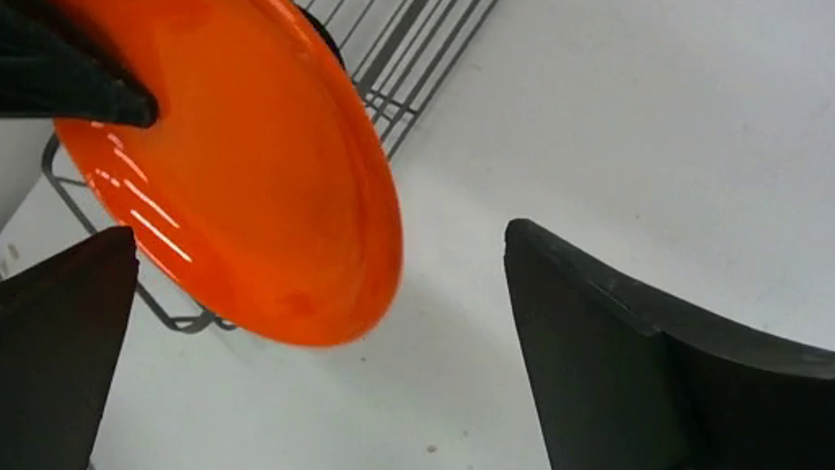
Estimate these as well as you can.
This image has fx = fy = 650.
- the orange plate at (258,196) left/right of gripper: Left.
- TCP to the orange plate at (258,196) along tool axis: 1.7 inches.
